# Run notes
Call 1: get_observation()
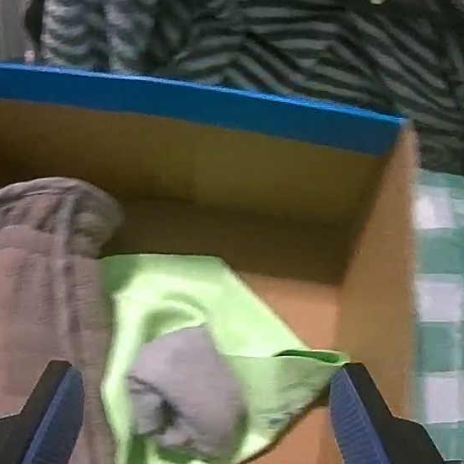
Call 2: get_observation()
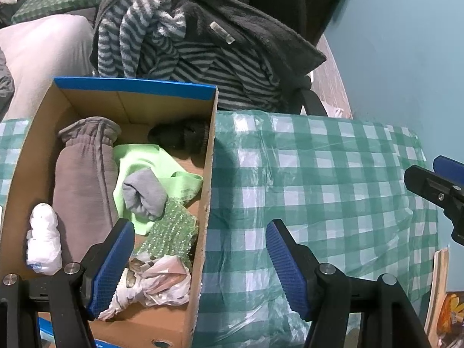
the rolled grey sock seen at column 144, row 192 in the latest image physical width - 54 millimeters
